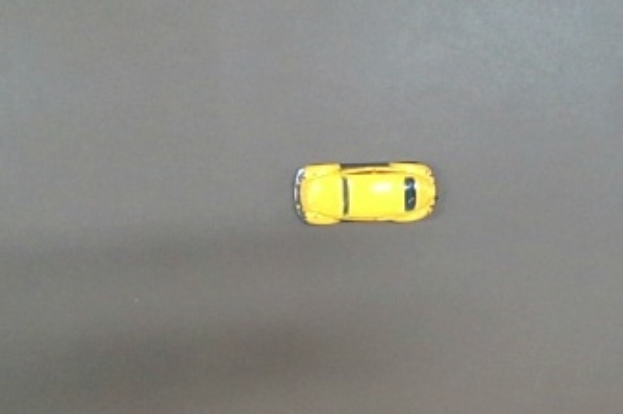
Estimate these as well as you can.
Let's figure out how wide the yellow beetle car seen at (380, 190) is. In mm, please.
Approximately 44 millimetres
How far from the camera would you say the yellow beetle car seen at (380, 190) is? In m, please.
Approximately 0.554 metres
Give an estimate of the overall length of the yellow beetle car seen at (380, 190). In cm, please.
Approximately 10.8 centimetres
